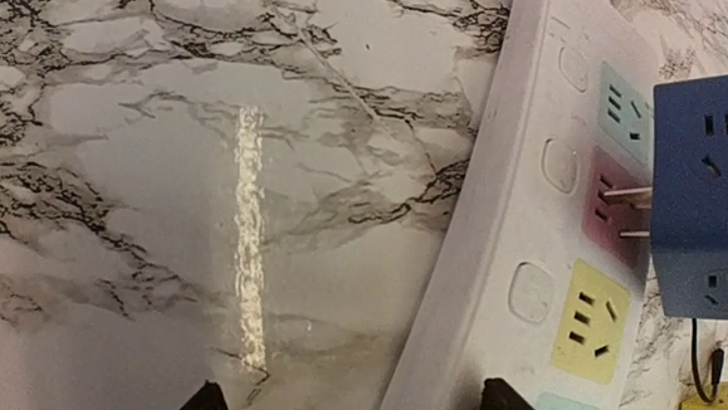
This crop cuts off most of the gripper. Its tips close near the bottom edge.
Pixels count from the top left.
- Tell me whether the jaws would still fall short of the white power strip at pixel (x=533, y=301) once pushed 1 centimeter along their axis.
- yes
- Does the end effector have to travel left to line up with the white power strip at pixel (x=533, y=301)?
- no
